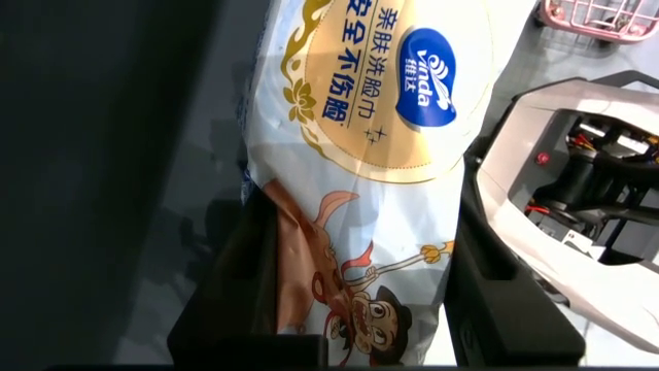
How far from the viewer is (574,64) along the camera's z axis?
2.994ft

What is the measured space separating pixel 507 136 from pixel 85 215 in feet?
2.691

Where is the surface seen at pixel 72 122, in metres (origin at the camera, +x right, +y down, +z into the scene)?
(-0.165, -0.044, 0.217)

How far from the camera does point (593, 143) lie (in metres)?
0.790

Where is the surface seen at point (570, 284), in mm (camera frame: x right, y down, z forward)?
(569, 220, 781)

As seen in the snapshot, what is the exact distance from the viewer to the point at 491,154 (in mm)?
789

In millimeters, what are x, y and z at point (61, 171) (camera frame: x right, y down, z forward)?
(-181, -13, 227)

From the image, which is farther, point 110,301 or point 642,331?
point 642,331

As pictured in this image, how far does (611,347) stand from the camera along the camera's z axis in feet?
3.047

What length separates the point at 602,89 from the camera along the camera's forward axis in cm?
76.3

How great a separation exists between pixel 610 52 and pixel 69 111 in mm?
1206

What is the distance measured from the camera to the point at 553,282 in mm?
788

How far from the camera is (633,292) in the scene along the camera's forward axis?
30.25 inches

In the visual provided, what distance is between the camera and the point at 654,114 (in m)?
0.732

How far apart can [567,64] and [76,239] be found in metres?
1.140

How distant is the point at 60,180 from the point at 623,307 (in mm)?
1057

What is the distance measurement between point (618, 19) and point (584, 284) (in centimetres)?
66.8

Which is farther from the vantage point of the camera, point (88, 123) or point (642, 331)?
point (642, 331)

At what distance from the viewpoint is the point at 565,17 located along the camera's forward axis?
0.860m

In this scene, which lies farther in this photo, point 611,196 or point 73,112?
point 611,196

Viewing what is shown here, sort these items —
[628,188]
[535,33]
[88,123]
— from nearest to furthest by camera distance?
[88,123], [628,188], [535,33]

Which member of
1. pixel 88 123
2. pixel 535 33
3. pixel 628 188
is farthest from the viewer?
pixel 535 33

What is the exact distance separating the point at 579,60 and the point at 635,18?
0.435 feet
